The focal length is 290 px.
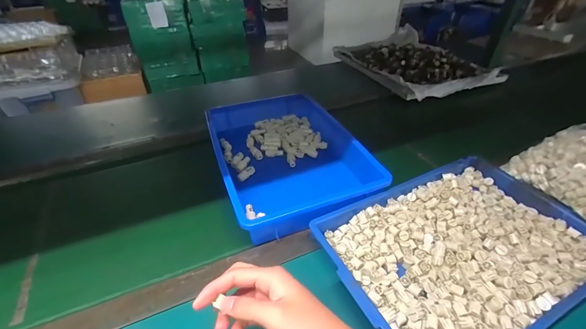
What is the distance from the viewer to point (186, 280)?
1.535 ft

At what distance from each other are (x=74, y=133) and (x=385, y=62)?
1.986 metres

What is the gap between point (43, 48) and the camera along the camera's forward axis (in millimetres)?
1697

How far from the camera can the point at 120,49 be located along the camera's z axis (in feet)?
7.304

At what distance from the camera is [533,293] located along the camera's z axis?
402 millimetres

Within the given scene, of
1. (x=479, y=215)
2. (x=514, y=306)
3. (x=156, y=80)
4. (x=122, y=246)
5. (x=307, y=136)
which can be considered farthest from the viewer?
(x=156, y=80)

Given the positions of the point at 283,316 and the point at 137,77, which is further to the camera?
the point at 137,77

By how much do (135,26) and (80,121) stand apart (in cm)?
71.4

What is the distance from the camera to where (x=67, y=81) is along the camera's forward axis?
1.809 m

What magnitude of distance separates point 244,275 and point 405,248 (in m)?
0.300

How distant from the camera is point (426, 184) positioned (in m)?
0.583

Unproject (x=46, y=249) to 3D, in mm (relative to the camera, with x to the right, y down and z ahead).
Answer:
(-450, 155, 537)

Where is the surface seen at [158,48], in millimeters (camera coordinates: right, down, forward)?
(-917, -794, 2006)

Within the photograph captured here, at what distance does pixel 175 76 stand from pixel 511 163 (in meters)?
2.133

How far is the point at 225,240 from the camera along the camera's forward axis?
66.2 cm

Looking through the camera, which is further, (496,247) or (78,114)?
(78,114)

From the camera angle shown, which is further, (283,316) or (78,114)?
(78,114)

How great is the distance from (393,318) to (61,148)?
229.1 centimetres

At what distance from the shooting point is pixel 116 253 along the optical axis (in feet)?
1.936

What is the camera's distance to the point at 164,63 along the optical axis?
2.082 m

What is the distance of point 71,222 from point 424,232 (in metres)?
0.672

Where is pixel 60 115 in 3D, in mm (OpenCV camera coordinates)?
(-1483, -313, 1876)

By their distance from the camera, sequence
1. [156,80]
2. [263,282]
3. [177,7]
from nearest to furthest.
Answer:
[263,282] → [177,7] → [156,80]
